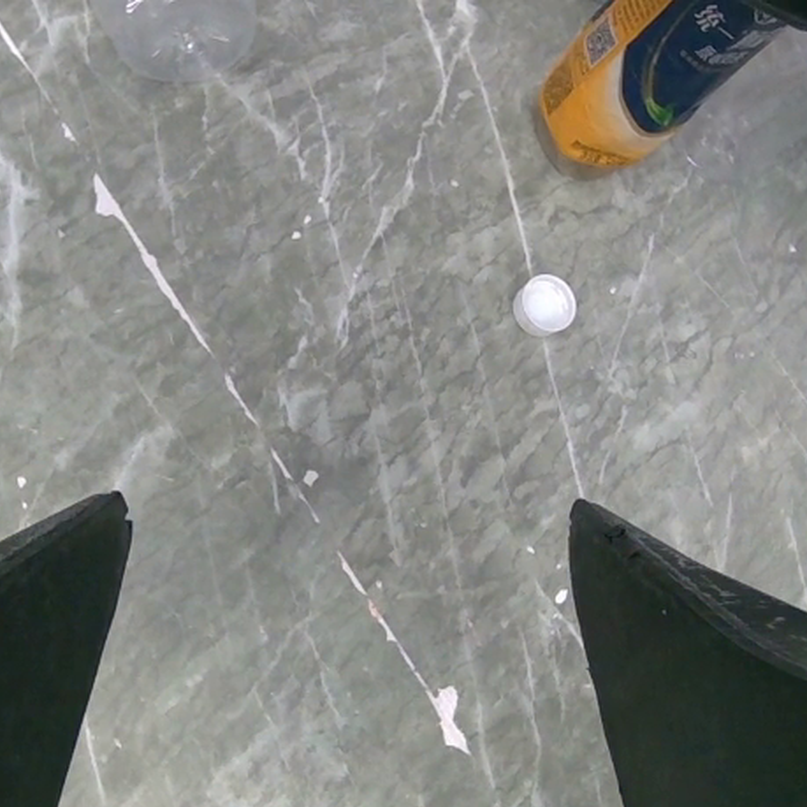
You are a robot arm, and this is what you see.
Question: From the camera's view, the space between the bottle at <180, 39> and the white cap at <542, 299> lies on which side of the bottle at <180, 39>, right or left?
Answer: right

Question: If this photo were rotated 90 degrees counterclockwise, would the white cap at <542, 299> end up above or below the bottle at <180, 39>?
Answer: above

